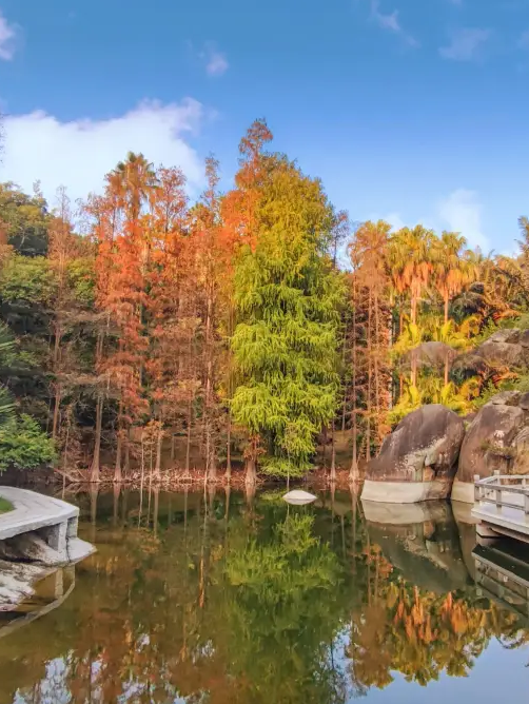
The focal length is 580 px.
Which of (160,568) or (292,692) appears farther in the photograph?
(160,568)

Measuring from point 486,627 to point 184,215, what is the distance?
2389 centimetres

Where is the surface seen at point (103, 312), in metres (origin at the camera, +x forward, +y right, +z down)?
(25.43, -6.97, -1.72)

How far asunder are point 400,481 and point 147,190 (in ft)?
59.0

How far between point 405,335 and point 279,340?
8.08m

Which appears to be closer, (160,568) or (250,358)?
(160,568)

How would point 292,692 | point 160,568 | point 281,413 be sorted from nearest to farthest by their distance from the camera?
1. point 292,692
2. point 160,568
3. point 281,413

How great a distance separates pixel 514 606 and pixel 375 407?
19.9m

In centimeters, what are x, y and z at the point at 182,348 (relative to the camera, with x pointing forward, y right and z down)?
(2693, -377, -17)

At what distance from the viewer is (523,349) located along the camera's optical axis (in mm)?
28207

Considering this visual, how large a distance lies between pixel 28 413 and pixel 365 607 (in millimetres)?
19447

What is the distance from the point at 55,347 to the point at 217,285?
8117mm

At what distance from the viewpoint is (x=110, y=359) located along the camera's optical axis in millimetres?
25968

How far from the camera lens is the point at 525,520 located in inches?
510

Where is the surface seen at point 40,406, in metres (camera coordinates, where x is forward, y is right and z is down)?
(25.68, -9.78, 2.38)

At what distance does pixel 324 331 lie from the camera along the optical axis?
27207mm

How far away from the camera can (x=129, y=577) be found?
37.2 ft

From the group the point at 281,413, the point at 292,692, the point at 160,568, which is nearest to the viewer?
the point at 292,692

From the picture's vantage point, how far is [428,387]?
95.5 feet

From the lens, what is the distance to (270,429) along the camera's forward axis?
1067 inches

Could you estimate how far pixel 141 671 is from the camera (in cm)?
706

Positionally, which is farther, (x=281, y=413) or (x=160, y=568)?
(x=281, y=413)

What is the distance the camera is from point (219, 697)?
21.1ft
